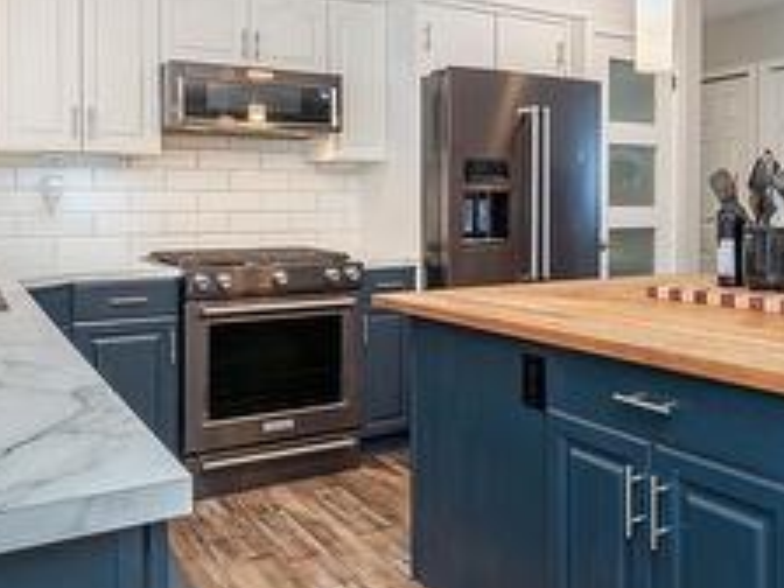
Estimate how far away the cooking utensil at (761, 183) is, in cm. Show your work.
Edges: (765, 149), (762, 225)
Real size ≈ 19.3 cm
Apparent size = √((765 − 762)² + (225 − 149)²) = 76 px
Focal length ≈ 840 px
Depth = focal length × real size / apparent size = 840 × 19.3 / 76 = 213.3 cm
